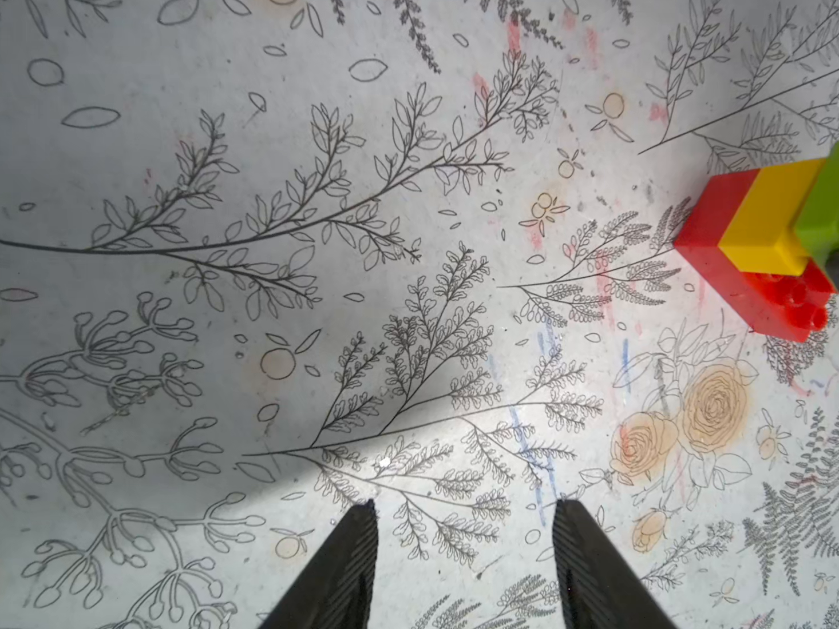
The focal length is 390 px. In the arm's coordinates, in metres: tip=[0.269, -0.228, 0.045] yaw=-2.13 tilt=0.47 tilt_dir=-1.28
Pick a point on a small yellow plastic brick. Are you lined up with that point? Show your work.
Small yellow plastic brick: pixel (759, 243)
Going straight down, the gripper lands at: (425, 448)
Gap right in the picture ≈ 0.098 m
Gap up in the picture ≈ 0.062 m
Picture right, in the arm's axes = (cos(yaw), sin(yaw)) = (cos(-2.13), sin(-2.13)) = (-0.531, -0.848)
Picture up, in the arm's axes = (-sin(yaw), cos(yaw)) = (0.848, -0.531)
Move = gap right · picture right + gap up · picture up = 0.098 · (-0.531, -0.848) + 0.062 · (0.848, -0.531) = (0.001, -0.116) m
New position = tip + move = (0.269, -0.228) + (0.001, -0.116) = (0.270, -0.344) m
Length of the move = √(0.001² + (-0.116)²) = 0.116 m
Lined up (within 0.02 m)? 0.116 ≥ 0.02, so no
